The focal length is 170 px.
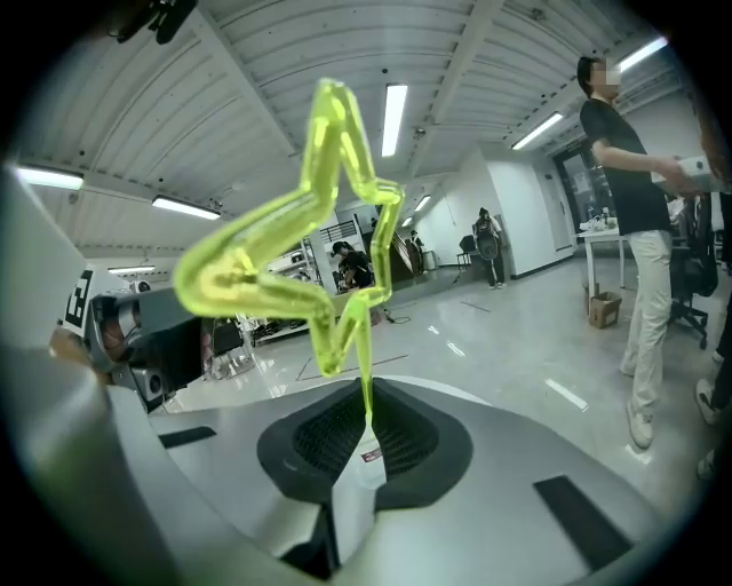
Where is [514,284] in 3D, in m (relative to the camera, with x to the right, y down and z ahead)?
(2.709, -0.171, 2.660)

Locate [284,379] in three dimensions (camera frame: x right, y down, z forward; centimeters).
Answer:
(-99.9, 101.3, 179.0)

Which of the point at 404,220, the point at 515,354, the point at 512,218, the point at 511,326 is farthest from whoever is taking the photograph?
the point at 404,220

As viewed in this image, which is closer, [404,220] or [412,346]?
[412,346]

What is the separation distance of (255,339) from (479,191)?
5768 mm

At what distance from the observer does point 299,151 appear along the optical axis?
1.995 meters

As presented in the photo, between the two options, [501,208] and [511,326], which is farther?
[501,208]

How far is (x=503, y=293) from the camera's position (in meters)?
2.429

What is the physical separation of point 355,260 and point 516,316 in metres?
2.387

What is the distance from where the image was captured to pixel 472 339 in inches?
62.81

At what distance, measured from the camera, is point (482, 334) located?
1.611 metres

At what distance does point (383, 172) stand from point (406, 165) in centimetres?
51.8

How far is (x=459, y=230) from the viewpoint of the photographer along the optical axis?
4.296 meters

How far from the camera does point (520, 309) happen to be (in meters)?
1.749

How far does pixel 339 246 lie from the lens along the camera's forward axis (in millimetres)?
2867

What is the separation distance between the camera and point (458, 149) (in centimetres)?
271.0

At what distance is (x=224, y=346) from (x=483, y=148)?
5765 millimetres
